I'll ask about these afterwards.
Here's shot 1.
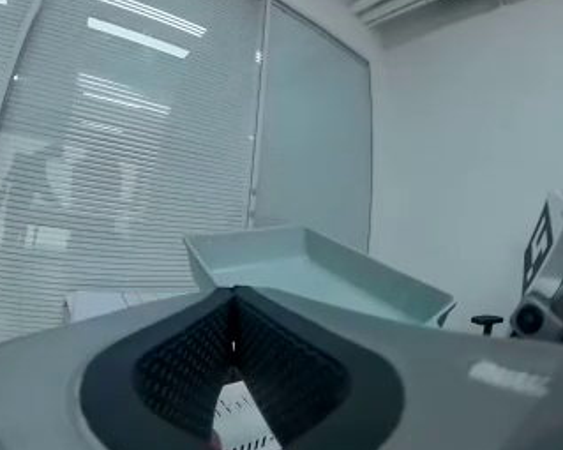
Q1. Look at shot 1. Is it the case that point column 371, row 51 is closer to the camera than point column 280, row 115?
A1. no

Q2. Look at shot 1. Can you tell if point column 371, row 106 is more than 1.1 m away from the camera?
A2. yes

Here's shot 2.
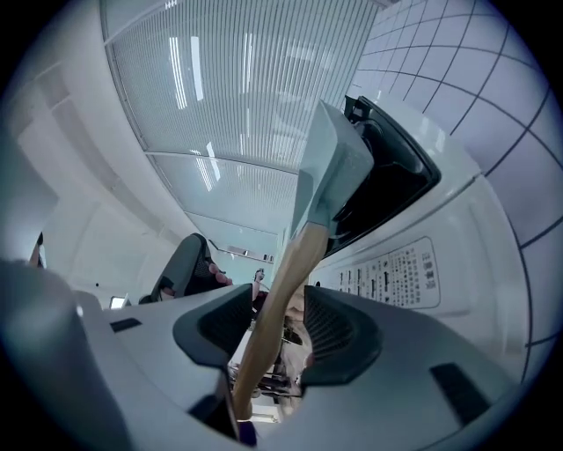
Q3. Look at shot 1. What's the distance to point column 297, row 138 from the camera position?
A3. That's 1.38 m.

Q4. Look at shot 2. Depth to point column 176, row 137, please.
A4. Roughly 0.76 m.

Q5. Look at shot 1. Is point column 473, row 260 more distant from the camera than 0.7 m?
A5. yes

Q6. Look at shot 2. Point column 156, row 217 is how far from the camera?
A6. 2.20 m or so.

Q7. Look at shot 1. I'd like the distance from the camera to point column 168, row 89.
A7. The depth is 0.90 m.

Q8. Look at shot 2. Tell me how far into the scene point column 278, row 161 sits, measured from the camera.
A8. About 0.87 m from the camera.

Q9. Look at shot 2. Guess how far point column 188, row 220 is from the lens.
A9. That's 1.99 m.

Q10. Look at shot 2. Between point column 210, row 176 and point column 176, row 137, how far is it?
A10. I get 0.43 m.

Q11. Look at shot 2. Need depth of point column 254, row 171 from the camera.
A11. Roughly 0.97 m from the viewpoint.

